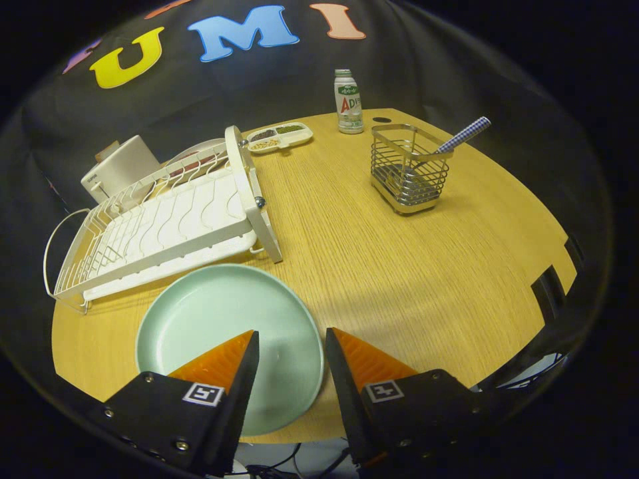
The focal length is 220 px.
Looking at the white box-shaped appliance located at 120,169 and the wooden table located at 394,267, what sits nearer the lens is the wooden table.
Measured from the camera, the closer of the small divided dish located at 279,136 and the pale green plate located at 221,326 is the pale green plate.
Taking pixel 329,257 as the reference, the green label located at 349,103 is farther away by 13.6 centimetres.
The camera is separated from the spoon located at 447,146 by 18.0 centimetres.
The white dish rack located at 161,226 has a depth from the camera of 31.4 centimetres.
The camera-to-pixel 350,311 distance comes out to 19.6 centimetres.
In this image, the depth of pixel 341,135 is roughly 45.6 centimetres.
